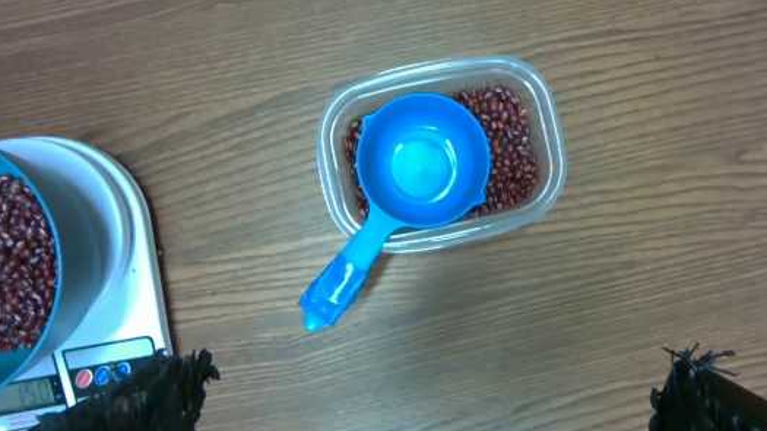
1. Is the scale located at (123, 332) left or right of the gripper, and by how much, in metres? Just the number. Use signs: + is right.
-0.236
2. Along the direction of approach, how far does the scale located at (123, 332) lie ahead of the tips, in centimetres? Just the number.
21.0
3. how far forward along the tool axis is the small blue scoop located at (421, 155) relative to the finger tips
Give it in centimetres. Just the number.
25.0
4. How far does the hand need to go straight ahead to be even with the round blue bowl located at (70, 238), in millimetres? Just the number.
179
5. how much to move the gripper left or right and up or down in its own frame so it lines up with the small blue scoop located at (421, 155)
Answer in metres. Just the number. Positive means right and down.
(-0.012, 0.032)
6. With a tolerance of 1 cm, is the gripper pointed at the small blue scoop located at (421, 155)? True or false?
False.
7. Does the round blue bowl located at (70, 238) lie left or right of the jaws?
left
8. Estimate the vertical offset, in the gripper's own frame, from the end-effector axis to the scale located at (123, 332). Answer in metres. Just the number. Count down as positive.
0.158
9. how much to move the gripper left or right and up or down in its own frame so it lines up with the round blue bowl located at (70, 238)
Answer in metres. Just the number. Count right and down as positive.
(-0.223, 0.062)
